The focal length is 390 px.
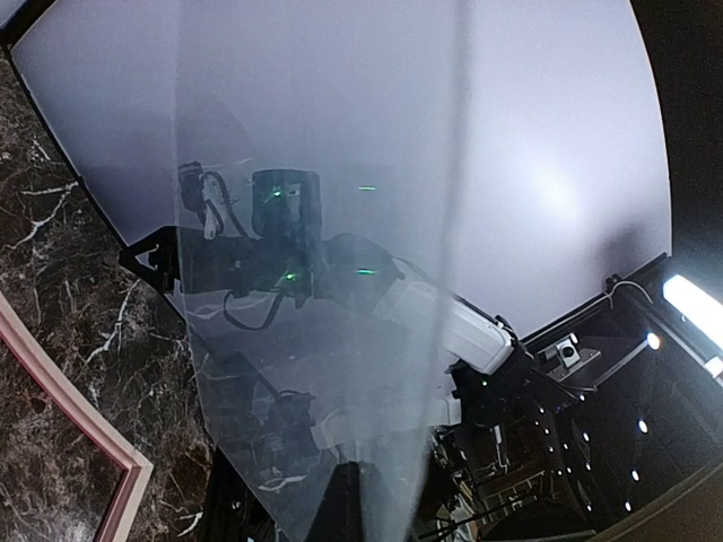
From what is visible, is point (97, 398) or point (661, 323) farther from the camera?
point (661, 323)

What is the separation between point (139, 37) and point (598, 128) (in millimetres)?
759

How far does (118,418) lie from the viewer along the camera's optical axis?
0.361 metres

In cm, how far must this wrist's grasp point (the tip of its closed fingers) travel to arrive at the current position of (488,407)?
40.9

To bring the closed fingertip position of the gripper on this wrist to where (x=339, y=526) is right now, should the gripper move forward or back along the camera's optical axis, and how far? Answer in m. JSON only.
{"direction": "back", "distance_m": 0.029}

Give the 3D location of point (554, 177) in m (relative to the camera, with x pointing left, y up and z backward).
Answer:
(-0.345, 0.161, -0.587)

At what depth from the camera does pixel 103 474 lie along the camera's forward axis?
300 mm

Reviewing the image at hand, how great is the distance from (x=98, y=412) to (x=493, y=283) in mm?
646

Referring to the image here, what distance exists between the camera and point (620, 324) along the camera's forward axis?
67.8 cm

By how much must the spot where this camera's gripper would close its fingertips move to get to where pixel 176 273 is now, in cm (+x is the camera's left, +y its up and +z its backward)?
(17.8, 5.3, -27.0)

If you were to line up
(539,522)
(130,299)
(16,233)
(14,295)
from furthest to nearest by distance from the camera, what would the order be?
(539,522) > (130,299) > (16,233) > (14,295)

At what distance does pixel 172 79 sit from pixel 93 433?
0.479m

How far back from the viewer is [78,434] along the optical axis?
299mm

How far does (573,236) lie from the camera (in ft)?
2.113

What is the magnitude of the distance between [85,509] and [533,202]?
74.6 cm

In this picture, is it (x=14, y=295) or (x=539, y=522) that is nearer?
(x=14, y=295)

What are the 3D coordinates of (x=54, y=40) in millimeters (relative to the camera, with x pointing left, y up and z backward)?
(483, 378, -420)

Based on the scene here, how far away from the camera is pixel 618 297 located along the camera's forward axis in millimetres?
678

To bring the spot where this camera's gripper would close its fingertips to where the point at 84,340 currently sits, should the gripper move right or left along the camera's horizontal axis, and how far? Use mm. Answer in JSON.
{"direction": "left", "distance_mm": 310}

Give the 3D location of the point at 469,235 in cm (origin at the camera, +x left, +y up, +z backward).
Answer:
(-19.7, 6.2, -63.0)

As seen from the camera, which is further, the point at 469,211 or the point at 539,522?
the point at 539,522

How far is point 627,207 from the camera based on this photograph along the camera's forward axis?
0.620 m

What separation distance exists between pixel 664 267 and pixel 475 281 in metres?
0.478

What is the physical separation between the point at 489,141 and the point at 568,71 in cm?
18.8

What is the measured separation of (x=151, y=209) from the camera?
0.551 meters

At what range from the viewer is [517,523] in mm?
2187

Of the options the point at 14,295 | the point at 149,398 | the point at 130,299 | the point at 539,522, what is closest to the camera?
the point at 14,295
